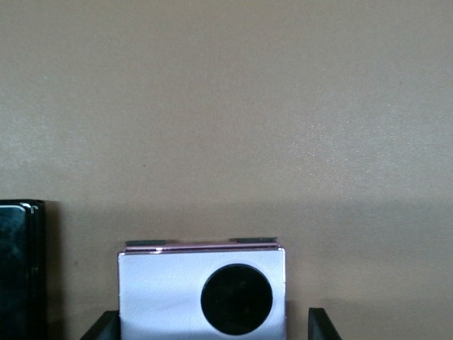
<question>A sideways reach starts at the longer black phone at (6,291) and ends at the lavender phone at (202,311). Which image direction is that, left or right?</question>
<answer>Right</answer>
<question>If the column index for the lavender phone at (202,311) were accidentally copied from the longer black phone at (6,291), would it be too large or too small, with columns numbered left to right?</question>
<answer>Too small</answer>
